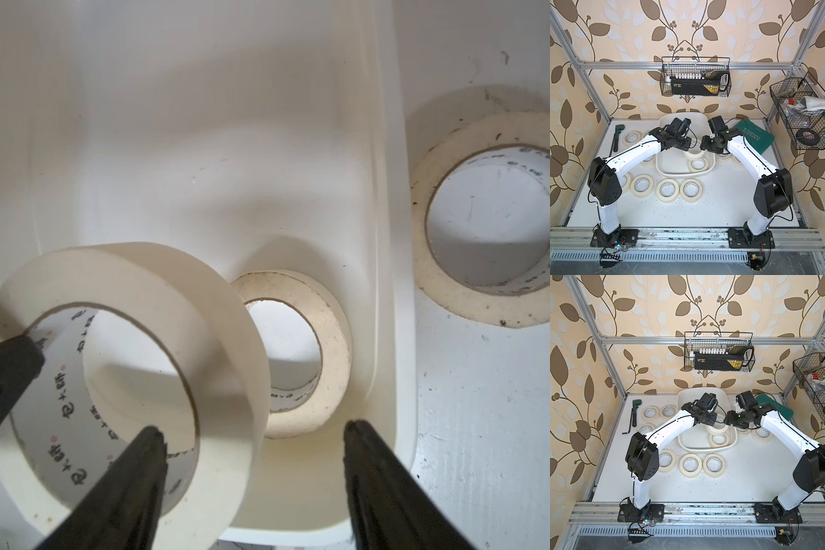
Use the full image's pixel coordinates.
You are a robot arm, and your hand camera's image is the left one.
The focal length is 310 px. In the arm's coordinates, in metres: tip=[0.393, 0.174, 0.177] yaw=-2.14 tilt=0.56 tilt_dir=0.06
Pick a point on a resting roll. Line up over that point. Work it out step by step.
Resting roll: pixel (333, 333)
Going straight down, the gripper lands at: (261, 426)
Offset right in the picture ≈ 0.013 m
Offset up in the picture ≈ 0.008 m
Picture right, in the arm's axes = (cos(yaw), sin(yaw)) = (cos(-2.14), sin(-2.14)) = (-0.539, -0.842)
Picture up, in the arm's axes = (-sin(yaw), cos(yaw)) = (0.842, -0.539)
Move = offset right × picture right + offset up × picture up = 0.013 × (-0.539, -0.842) + 0.008 × (0.842, -0.539) = (0.000, -0.015) m
New position = tip + move = (0.393, 0.174) + (0.000, -0.015) = (0.393, 0.159) m
Length of the move = √(0.000² + (-0.015)²) = 0.015 m
Already lined up (within 0.02 m)? 0.015 < 0.02, so yes
